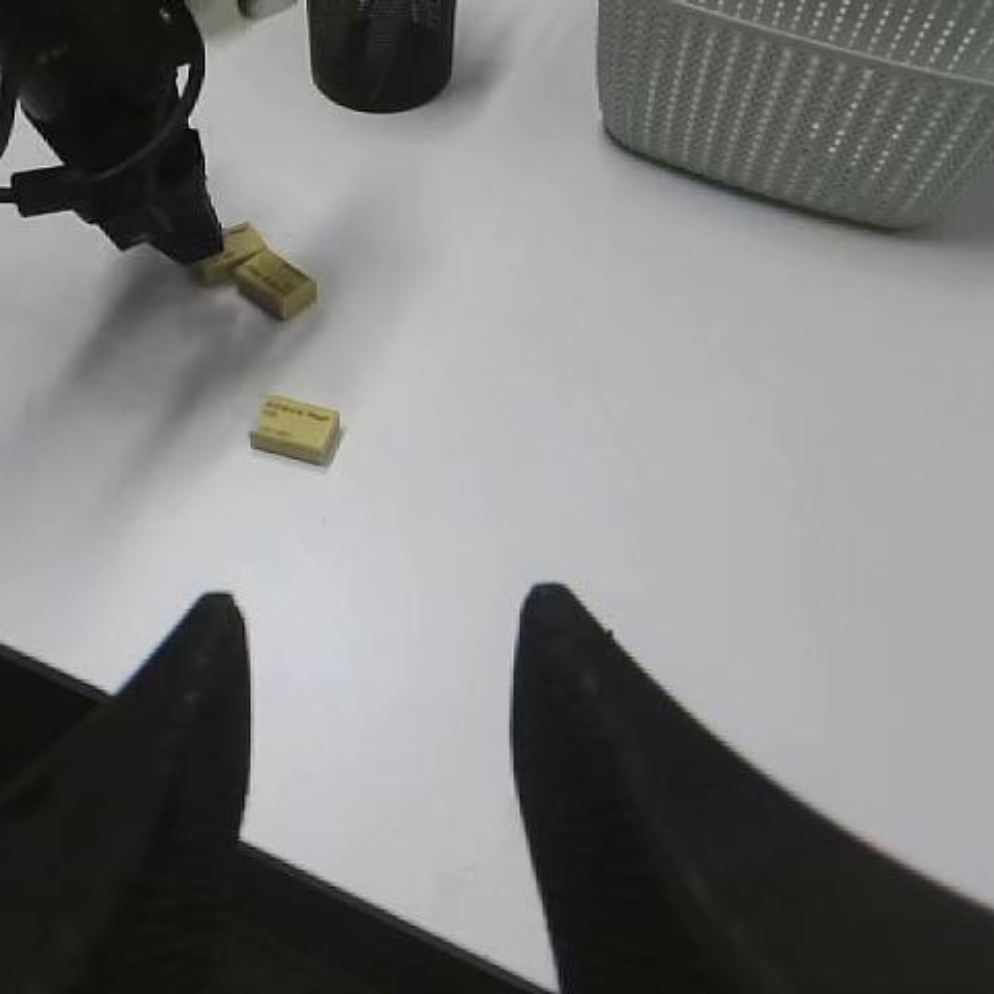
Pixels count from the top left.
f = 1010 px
Straight-line distance, the eraser near column 297, row 429 to the basket near column 850, row 108 in cm? Answer: 26.3 cm
What depth would a depth sensor at the camera report for the eraser near column 297, row 429 in cm? Answer: 38.4 cm
how long is the eraser near column 297, row 429
(in cm) Answer: 3.1 cm
Can you estimate how wide the eraser near column 297, row 429 actually is in cm? Answer: 2.2 cm
